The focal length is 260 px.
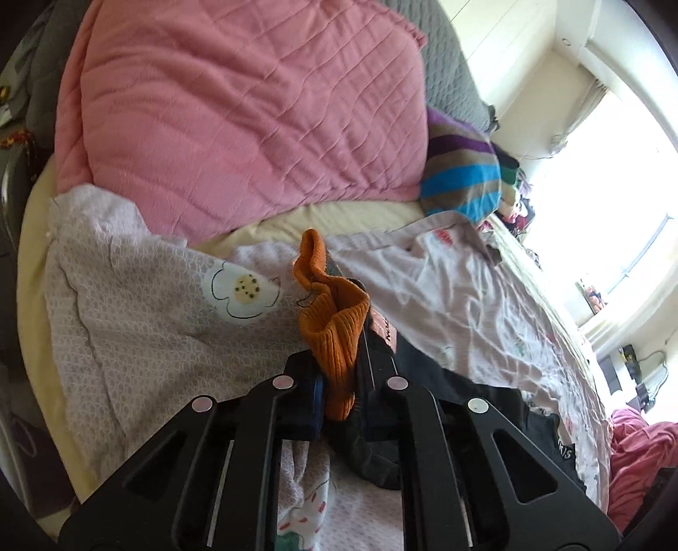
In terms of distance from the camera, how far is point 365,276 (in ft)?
0.77

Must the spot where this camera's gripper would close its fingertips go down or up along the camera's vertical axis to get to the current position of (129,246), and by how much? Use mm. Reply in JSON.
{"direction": "up", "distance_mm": 46}

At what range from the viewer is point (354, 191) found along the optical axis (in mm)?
406

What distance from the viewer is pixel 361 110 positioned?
34.5cm

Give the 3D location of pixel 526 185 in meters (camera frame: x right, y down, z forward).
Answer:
(1.664, -0.756, 1.783)

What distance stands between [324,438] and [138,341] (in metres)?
0.11

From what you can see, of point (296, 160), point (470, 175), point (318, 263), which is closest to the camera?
point (318, 263)

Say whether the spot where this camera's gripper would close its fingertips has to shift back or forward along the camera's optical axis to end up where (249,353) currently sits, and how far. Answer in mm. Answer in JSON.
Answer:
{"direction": "back", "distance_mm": 21}

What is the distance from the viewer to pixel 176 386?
0.08 metres

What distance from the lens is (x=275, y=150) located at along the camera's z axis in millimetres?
236

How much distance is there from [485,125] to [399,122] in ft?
4.61

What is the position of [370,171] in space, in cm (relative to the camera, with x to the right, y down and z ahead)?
(5.2, -16.5, 41.1)

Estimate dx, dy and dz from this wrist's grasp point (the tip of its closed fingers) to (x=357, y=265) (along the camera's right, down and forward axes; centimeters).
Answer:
(1.7, -3.9, 10.6)

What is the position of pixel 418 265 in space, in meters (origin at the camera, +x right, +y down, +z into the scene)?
(0.100, -0.006, 0.321)

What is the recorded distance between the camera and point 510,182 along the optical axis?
1.48 m

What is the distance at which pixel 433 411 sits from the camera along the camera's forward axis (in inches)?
2.42

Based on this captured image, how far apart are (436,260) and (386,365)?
1.142ft

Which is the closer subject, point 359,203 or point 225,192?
point 225,192

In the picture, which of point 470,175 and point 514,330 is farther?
point 470,175

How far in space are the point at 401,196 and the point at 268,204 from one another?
36.3 cm

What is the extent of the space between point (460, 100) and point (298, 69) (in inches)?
37.85

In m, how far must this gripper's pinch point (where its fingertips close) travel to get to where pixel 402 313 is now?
0.14

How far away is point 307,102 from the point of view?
258mm

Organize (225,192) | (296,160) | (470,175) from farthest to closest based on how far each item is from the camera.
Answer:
(470,175) > (296,160) > (225,192)

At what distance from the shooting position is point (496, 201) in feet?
2.39

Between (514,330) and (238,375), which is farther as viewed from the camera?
(514,330)
